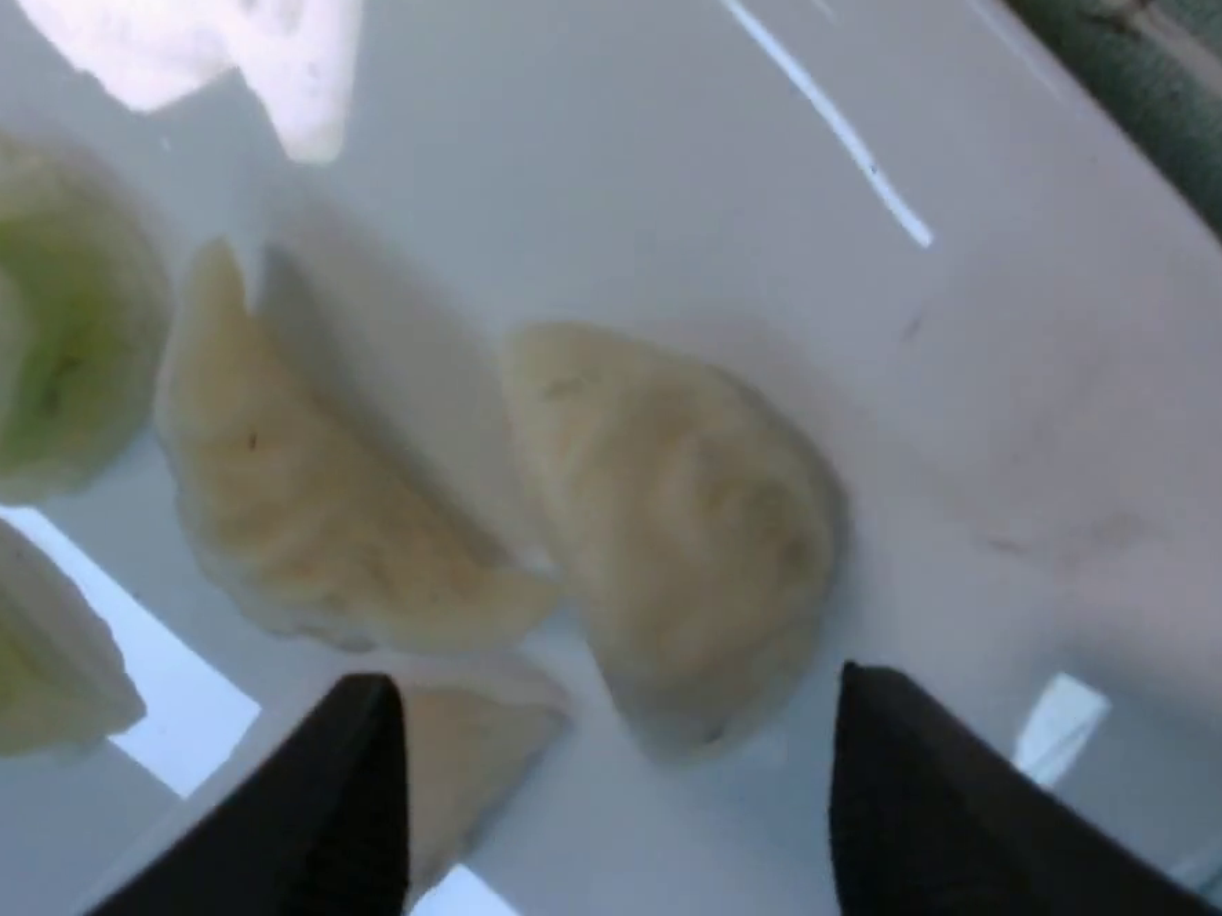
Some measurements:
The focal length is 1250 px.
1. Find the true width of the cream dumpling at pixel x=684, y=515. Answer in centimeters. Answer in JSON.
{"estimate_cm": 3}
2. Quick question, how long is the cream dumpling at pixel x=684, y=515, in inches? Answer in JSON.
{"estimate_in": 2}
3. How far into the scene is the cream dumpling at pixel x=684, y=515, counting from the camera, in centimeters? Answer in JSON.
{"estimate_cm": 14}
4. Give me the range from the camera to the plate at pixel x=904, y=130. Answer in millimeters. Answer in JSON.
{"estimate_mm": 129}
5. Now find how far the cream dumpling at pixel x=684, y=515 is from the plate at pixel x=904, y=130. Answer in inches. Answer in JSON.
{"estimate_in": 2}
